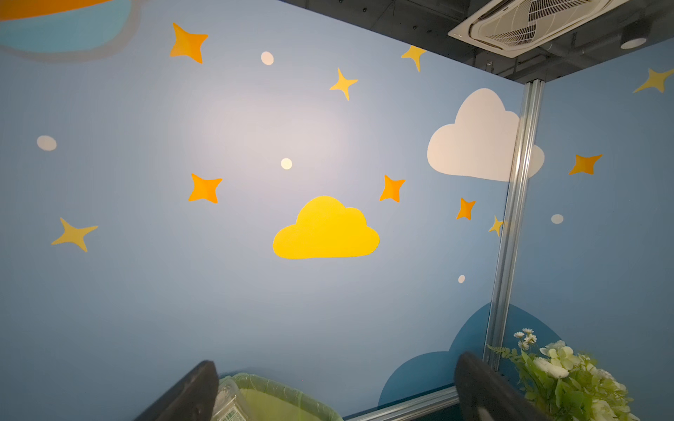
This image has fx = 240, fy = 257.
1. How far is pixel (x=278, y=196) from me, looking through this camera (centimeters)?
45.8cm or so.
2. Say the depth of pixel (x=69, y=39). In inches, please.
Close to 12.9in.
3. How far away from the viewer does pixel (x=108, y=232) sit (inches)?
14.8in from the camera.
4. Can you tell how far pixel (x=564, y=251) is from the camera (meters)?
The camera is 0.594m from pixel (x=564, y=251).
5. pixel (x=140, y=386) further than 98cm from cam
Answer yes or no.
no
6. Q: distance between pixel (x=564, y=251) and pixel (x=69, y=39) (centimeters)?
approx 103.0cm
